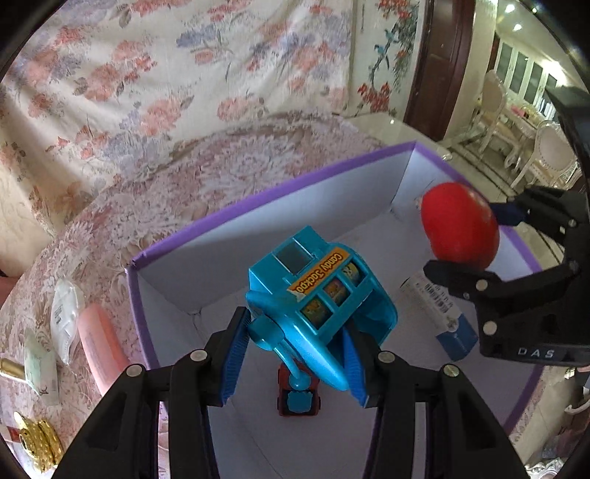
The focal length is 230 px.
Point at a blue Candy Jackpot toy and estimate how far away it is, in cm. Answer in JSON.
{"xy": [310, 285], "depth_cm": 10.0}
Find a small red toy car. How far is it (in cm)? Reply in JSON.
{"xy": [304, 403], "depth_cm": 14.6}
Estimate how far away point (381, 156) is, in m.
0.188
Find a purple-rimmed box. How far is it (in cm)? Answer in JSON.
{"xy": [189, 282], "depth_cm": 17.8}
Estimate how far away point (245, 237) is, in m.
0.177
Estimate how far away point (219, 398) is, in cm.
6.2
